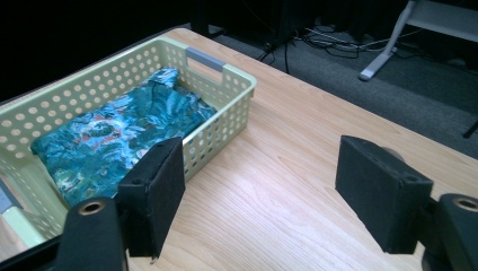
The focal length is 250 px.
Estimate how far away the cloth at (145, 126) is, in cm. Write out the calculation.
Physical size ≈ 22.9 cm
Edge pixels: (53, 179), (198, 97)
Size in pixels = √((198 − 53)² + (179 − 97)²) = 167 px
Distance = focal length × physical size / size in pixels = 250 × 22.9 / 167 = 34.3 cm
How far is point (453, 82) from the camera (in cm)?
157.9
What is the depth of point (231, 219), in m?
0.293
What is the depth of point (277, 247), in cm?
27.3
